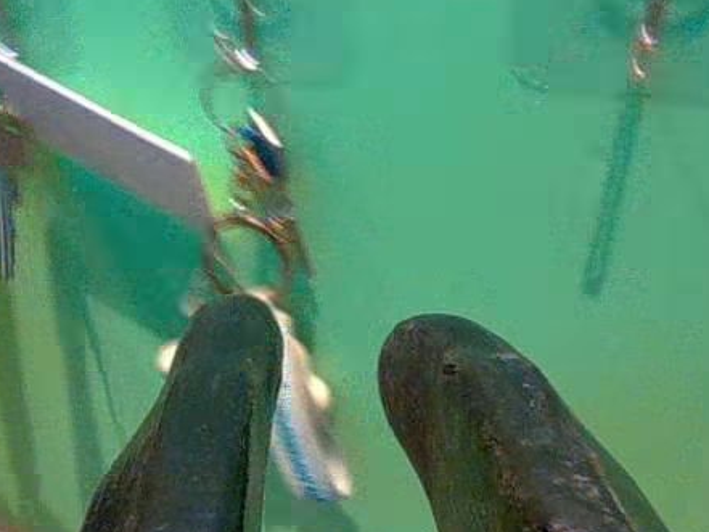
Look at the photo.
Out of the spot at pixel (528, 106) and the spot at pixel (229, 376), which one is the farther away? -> The spot at pixel (528, 106).
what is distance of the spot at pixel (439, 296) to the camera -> Around 17.7 cm.
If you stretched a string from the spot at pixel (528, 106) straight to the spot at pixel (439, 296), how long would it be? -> Around 5.5 cm.
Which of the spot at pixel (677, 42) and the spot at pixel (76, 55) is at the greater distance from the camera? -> The spot at pixel (76, 55).
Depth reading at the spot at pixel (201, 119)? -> Around 18.1 cm.
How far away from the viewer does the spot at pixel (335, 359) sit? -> Around 20.1 cm.
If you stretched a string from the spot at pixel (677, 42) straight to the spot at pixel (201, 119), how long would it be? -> Around 11.8 cm.
